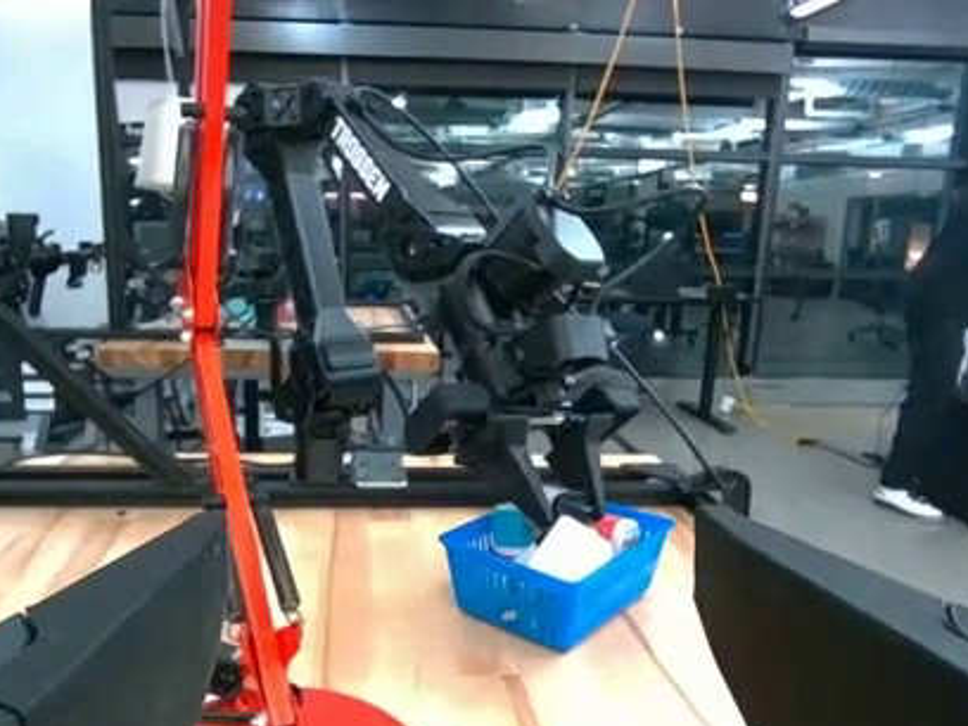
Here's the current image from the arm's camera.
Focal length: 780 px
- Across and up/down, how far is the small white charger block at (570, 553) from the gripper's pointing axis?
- Right 3.8 in and down 8.0 in.
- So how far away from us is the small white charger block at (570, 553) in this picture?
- ~20.0 in.
